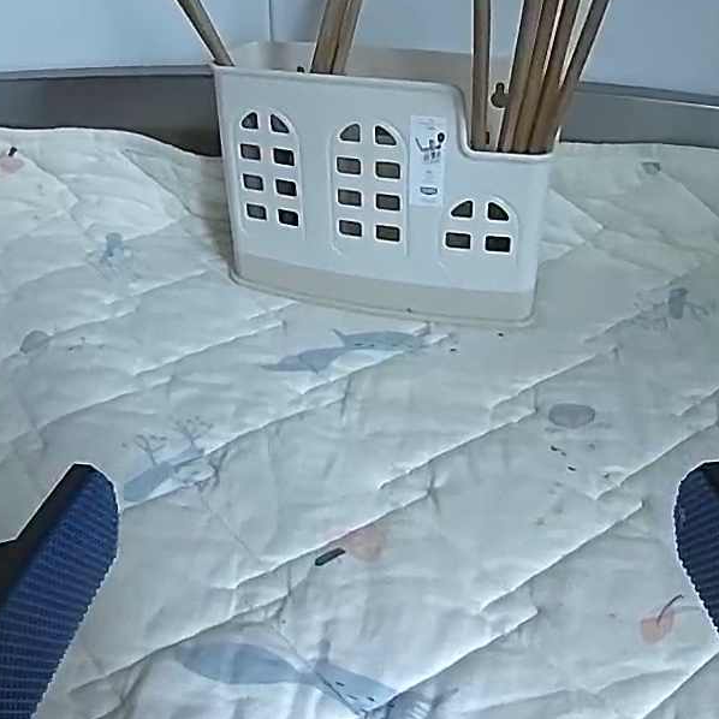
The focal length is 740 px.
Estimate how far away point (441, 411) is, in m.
0.363
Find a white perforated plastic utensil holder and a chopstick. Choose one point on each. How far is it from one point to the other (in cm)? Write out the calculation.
White perforated plastic utensil holder: at (356, 186), depth ≈ 40.5 cm
Chopstick: at (202, 24), depth ≈ 38.7 cm
Offset in the image plane ≈ 12.5 cm
Depth offset = 40.5 - 38.7 = 1.8 cm
Total distance = √(offset in the image plane² + depth offset²) = √(12.5² + 1.8²) = 12.6 cm
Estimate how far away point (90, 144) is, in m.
0.520
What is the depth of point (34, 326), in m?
0.419
